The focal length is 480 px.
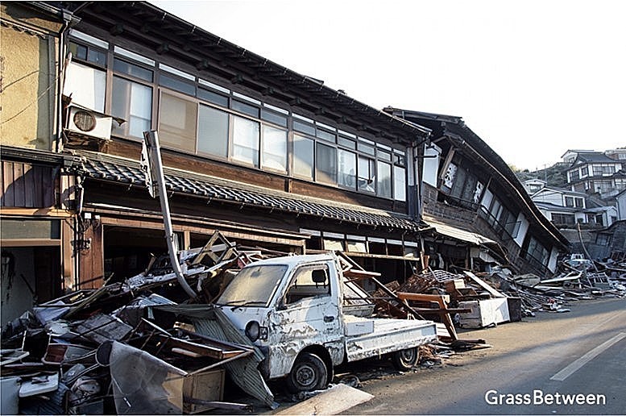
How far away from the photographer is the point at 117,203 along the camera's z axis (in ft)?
33.1

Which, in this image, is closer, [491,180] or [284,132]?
[284,132]

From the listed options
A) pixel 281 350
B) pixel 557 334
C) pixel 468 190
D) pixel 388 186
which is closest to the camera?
pixel 281 350

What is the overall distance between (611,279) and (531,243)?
27.4ft

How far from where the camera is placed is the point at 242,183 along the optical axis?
528 inches

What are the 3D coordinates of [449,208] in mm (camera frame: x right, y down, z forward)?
(6536, 19, 23062)

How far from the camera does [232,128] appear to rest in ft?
43.8

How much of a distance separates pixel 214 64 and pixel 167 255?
559cm

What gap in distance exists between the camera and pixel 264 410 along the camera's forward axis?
21.7ft

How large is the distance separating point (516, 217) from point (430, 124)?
12723mm

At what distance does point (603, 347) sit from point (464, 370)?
13.7 ft

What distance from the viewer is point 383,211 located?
61.3 ft

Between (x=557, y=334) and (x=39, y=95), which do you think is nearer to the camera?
(x=39, y=95)

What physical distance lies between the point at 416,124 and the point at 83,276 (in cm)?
1644

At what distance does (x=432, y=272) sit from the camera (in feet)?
57.5

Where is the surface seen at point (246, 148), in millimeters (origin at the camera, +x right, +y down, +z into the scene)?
(-1902, -1684, 13742)

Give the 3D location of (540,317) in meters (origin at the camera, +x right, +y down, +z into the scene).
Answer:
(8.62, 4.14, 18.33)

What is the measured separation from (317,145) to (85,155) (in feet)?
26.1

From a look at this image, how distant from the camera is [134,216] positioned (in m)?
10.1

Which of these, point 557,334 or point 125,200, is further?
point 557,334

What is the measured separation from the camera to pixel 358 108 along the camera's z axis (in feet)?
56.1

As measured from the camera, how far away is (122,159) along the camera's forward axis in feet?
35.2

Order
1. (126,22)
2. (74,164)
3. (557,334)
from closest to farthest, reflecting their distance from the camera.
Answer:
(74,164), (126,22), (557,334)
